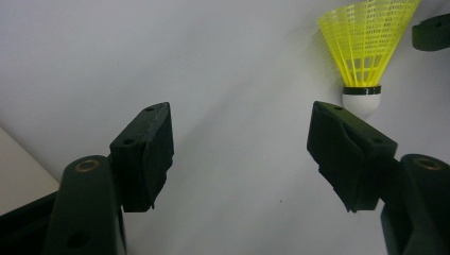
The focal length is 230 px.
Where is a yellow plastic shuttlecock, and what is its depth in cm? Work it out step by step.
Position in the image: (363, 28)
Edges: (322, 31), (390, 58)
Apparent size = √((390 - 322)² + (58 - 31)²) = 73 px
True size ≈ 5.2 cm
Depth = focal length × true size / apparent size = 230 × 5.2 / 73 = 16.4 cm
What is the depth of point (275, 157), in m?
0.191
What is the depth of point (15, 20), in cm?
18.5
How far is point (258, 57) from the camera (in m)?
0.198
